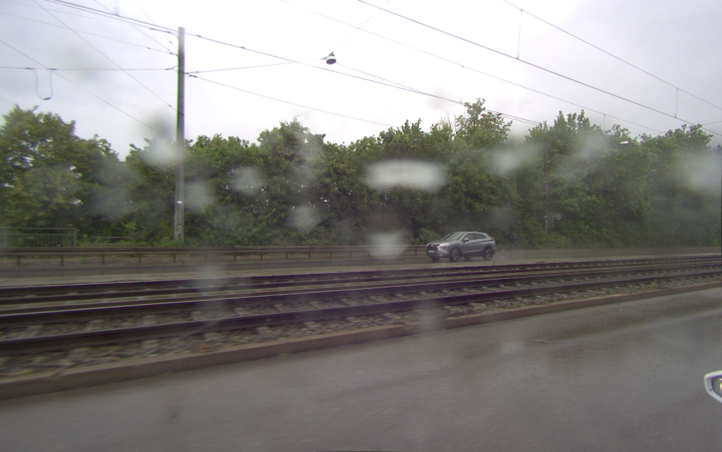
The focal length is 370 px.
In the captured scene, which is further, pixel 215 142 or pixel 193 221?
pixel 215 142

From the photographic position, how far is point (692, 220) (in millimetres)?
60411

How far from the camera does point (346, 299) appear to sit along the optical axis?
7.56 meters

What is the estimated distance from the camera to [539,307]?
6.75m

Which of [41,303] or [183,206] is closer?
[41,303]

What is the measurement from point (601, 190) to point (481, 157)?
26.1m

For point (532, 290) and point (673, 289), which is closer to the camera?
point (532, 290)

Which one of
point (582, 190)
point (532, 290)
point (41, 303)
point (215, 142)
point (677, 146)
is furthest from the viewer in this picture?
point (677, 146)

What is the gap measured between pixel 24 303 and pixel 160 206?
16.6 m

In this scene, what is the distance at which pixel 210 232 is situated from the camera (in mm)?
21013

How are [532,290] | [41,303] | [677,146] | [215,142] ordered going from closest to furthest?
[41,303]
[532,290]
[215,142]
[677,146]

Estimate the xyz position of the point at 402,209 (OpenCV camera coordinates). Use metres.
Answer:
(3.45, -1.65, 33.09)

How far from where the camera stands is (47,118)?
20442mm

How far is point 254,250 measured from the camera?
60.6 feet

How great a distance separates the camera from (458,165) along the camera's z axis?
33676 millimetres

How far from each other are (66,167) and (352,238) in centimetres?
1757

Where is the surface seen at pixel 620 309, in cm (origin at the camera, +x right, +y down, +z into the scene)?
(514, 155, 741)

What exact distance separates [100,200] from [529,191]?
1430 inches

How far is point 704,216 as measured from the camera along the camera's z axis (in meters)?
61.0

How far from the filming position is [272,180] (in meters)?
23.7

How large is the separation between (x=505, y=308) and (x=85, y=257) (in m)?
19.5

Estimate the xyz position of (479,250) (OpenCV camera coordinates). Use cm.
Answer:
(670, 120, 2137)

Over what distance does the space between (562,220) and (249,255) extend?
3704cm
